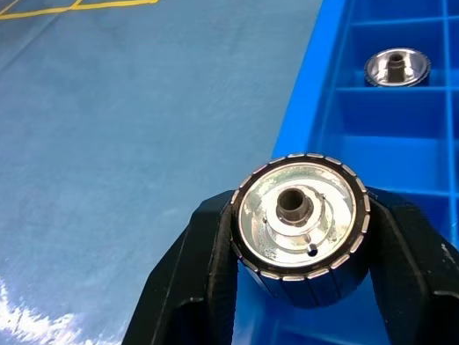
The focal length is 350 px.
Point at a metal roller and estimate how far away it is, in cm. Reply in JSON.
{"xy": [302, 208], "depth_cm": 8.4}
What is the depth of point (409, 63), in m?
0.20
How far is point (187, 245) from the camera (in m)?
0.07
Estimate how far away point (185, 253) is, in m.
0.07
